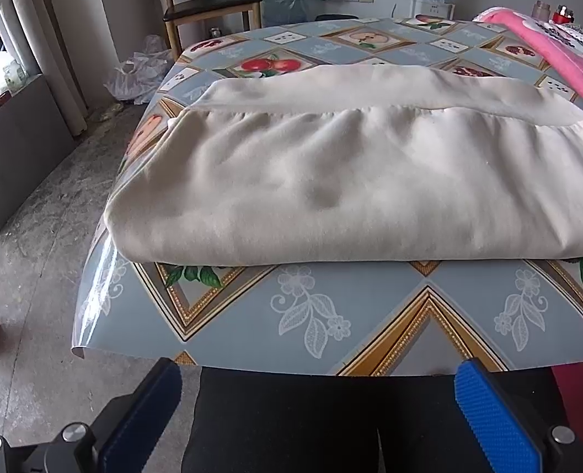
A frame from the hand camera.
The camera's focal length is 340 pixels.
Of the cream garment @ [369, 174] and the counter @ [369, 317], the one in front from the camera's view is the counter.
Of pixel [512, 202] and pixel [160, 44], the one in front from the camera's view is pixel [512, 202].
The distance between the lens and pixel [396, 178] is 0.224 metres.
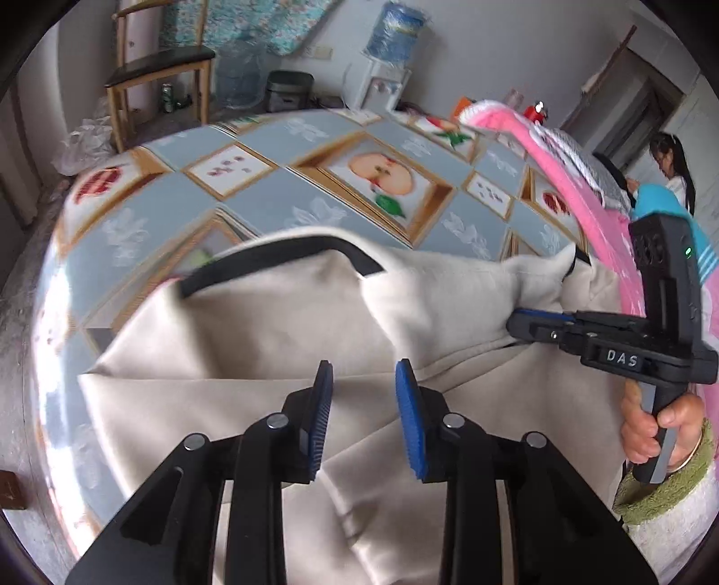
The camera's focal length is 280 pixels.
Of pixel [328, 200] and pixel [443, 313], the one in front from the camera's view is pixel [443, 313].
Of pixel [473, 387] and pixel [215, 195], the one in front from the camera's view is pixel [473, 387].
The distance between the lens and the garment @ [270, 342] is 0.145 metres.
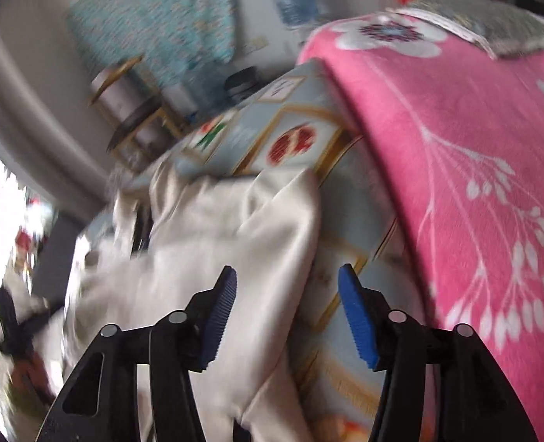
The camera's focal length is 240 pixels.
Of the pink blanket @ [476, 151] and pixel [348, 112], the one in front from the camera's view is the pink blanket @ [476, 151].
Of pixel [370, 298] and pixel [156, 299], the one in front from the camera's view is pixel [370, 298].
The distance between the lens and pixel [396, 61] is 0.262 metres.
